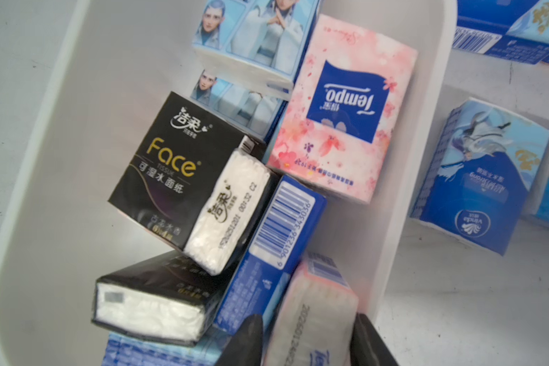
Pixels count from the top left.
Operator: If I pad the canvas so the black packet located at 169,276 ends up centred, which side needs no padding, left or right?
Robot: right
Operator: Would a person facing the camera need to reach to their left to get the black packet located at 169,276?
Robot: no
